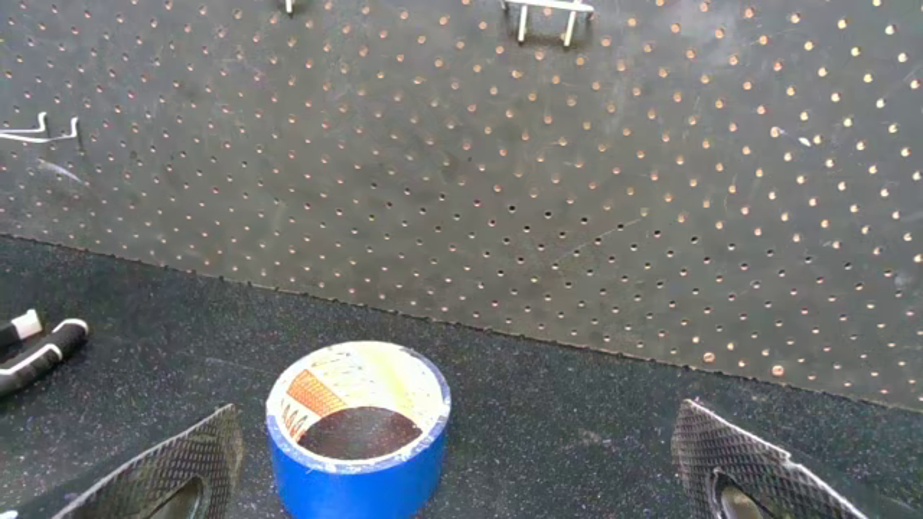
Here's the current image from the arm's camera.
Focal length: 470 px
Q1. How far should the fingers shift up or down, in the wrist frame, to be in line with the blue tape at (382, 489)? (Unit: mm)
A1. Down: 113 mm

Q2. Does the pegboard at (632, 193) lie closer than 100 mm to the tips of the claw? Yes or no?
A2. No

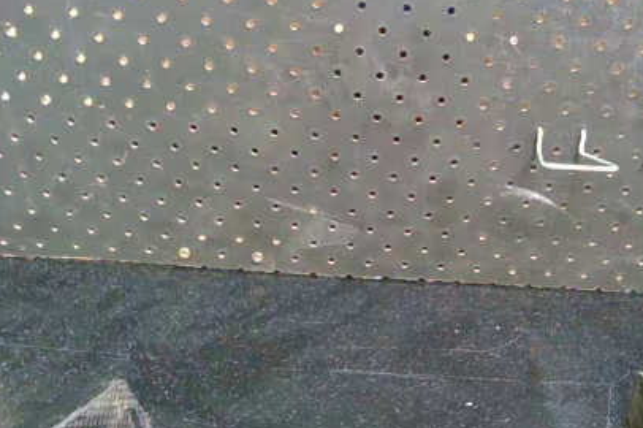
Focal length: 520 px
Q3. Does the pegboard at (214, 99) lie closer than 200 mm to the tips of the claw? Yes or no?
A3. No

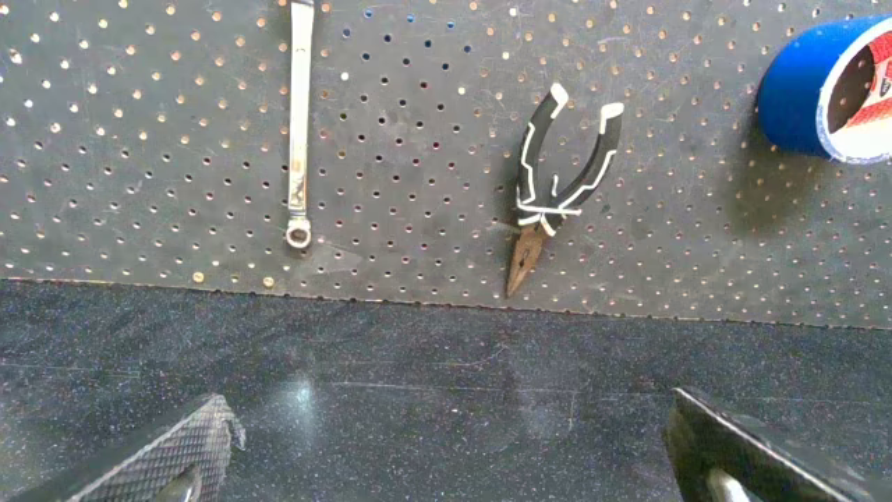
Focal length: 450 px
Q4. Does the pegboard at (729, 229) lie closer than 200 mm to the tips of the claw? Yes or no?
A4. No

